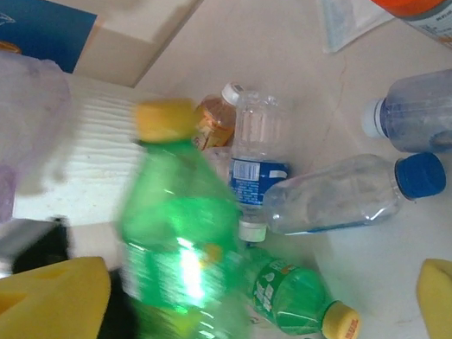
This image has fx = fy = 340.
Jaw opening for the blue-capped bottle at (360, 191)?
5.1 centimeters, roughly.

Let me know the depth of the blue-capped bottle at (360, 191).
Depth: 25.5 centimeters.

